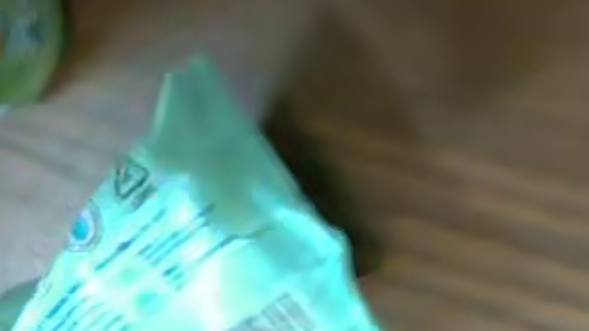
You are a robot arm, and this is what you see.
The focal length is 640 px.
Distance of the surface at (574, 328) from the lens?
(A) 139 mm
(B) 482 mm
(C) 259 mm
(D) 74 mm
A

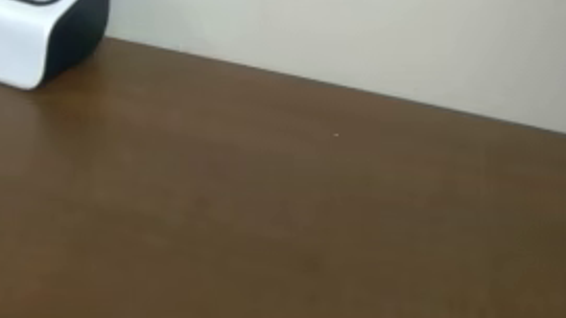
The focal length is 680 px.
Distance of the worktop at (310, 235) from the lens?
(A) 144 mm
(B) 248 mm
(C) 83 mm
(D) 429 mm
D

